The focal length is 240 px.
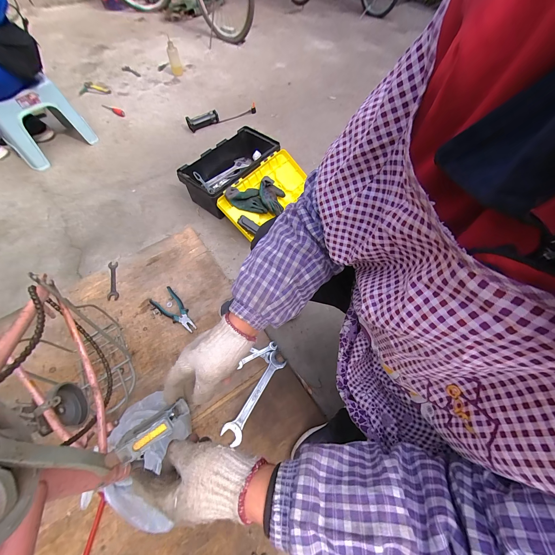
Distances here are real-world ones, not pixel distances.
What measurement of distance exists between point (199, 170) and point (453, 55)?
1.07m

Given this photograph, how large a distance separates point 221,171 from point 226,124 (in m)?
0.49

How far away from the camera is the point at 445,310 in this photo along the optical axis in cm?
15.5

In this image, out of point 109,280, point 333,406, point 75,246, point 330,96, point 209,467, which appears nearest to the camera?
point 209,467

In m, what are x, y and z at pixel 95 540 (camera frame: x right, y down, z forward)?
(-0.429, 0.620, 0.555)

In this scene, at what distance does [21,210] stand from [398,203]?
5.072 feet

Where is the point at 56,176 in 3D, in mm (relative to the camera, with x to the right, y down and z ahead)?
(-1102, -504, 1172)

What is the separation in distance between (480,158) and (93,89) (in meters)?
2.20

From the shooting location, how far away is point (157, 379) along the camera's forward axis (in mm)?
727

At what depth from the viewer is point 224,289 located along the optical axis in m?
0.87

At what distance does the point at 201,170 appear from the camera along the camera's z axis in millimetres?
1062

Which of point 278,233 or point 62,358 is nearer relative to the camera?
point 278,233

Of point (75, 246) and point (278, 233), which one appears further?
point (75, 246)

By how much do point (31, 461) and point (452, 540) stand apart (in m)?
0.38

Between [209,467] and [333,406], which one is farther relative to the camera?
[333,406]

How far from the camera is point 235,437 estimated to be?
0.65m

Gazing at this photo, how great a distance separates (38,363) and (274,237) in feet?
2.97

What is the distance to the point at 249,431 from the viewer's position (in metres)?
0.66

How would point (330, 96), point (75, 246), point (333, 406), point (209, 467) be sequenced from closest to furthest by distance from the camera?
point (209, 467)
point (333, 406)
point (75, 246)
point (330, 96)

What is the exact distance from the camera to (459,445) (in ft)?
0.68

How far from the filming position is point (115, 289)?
860 mm

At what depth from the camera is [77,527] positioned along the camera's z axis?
0.56m

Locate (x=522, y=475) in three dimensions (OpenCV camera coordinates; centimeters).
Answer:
(15.9, 12.9, 15.3)
